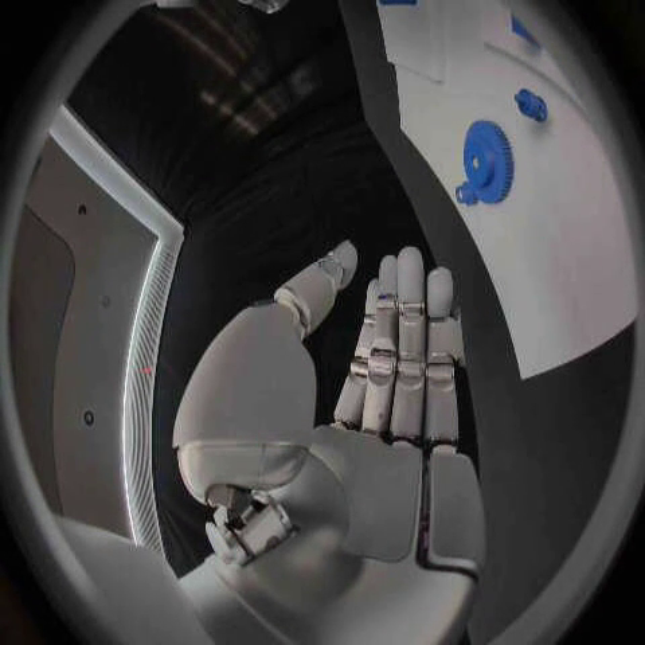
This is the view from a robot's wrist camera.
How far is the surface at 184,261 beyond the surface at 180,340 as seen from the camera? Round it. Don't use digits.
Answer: twenty-one centimetres
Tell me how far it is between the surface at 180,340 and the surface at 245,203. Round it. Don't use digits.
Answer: ninety-one centimetres
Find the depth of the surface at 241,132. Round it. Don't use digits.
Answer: ninety-one centimetres
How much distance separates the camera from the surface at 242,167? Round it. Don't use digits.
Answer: one hundred fourteen centimetres
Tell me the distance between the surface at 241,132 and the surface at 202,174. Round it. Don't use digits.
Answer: forty-eight centimetres
